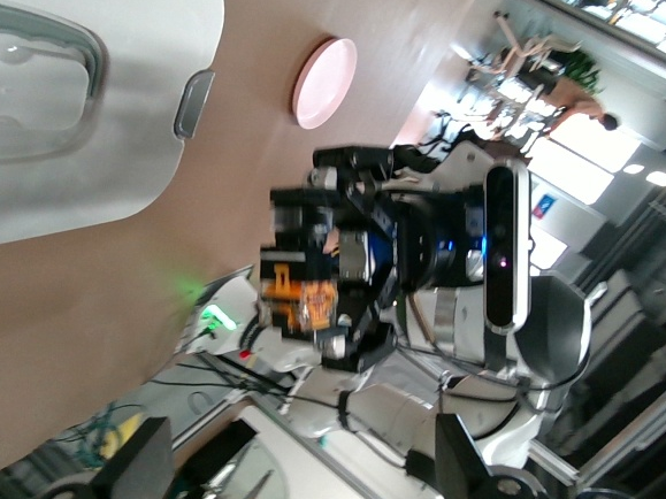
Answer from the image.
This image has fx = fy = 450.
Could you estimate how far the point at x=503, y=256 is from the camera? roughly 30.8 centimeters
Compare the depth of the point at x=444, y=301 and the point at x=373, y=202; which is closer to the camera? the point at x=373, y=202
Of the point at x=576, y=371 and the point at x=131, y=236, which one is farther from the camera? the point at x=131, y=236
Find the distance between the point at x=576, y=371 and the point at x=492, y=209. roughly 21.6 centimeters
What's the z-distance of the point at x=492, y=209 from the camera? roughly 31.3 centimeters
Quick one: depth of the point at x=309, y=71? roughly 80.2 centimeters
